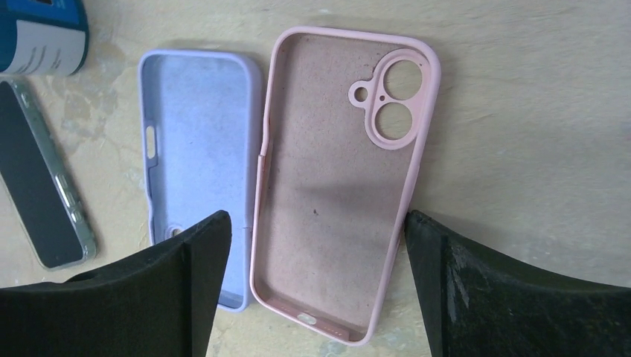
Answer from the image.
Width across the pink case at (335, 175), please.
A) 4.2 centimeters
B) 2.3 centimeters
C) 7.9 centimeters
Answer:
C) 7.9 centimeters
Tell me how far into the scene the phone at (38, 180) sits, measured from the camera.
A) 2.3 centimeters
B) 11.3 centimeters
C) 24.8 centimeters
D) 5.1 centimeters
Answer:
C) 24.8 centimeters
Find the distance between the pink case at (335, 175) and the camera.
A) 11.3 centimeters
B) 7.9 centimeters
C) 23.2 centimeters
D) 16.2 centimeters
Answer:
D) 16.2 centimeters
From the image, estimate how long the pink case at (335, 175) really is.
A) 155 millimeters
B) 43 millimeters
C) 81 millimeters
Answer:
A) 155 millimeters
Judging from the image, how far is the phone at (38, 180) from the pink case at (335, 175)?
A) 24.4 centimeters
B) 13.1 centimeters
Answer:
A) 24.4 centimeters
